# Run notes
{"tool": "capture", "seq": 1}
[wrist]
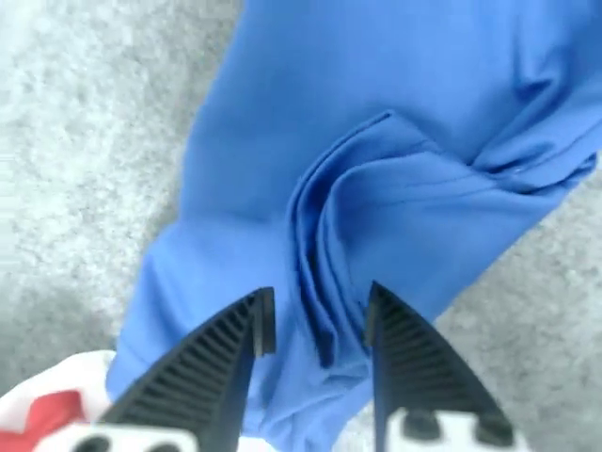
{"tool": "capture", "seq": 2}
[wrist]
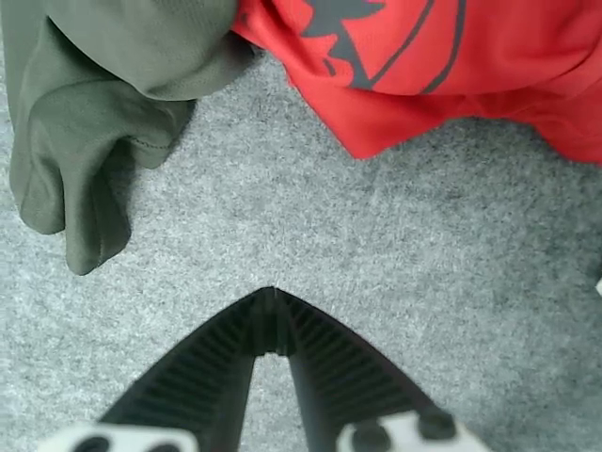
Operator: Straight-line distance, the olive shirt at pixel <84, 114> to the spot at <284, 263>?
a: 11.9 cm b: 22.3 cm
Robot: a: 11.9 cm
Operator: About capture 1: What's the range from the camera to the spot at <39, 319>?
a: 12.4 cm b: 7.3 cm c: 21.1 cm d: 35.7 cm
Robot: c: 21.1 cm
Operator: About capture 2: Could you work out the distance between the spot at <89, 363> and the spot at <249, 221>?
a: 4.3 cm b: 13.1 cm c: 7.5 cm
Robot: b: 13.1 cm
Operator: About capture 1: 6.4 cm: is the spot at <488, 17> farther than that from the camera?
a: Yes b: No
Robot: a: Yes
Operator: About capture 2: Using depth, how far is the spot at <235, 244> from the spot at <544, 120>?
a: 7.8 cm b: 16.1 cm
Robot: b: 16.1 cm
